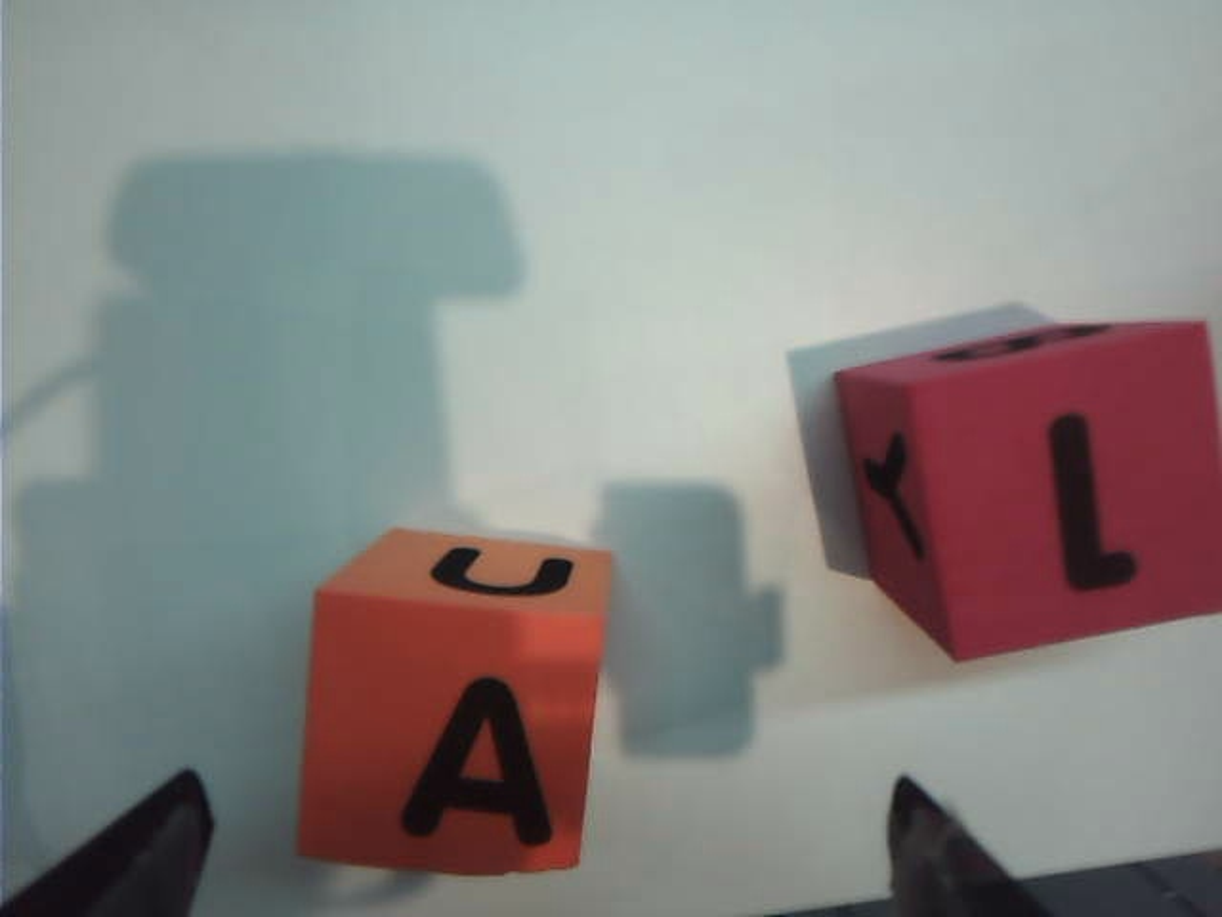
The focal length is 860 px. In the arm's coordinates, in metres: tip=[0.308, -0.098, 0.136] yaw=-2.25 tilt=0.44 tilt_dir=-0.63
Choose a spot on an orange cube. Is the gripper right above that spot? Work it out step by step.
Orange cube: at (455, 658)
Where the gripper would land: (582, 655)
Gap right in the image ≈ -0.022 m
Gap up in the image ≈ -0.001 m
Image right, in the arm's axes = (cos(yaw), sin(yaw)) = (cos(-2.25), sin(-2.25)) = (-0.628, -0.778)
Image up, in the arm's axes = (-sin(yaw), cos(yaw)) = (0.778, -0.628)
Move = gap right * image right + gap up * image up = -0.022 * (-0.628, -0.778) + (-0.001) * (0.778, -0.628) = (0.013, 0.018) m
Goal = tip + move = (0.308, -0.098) + (0.013, 0.018) = (0.321, -0.080) m
Distance to move = sqrt(0.013^2 + 0.018^2) = 0.022 m
Lined up (within 0.02 m)? 0.022 >= 0.02, so no
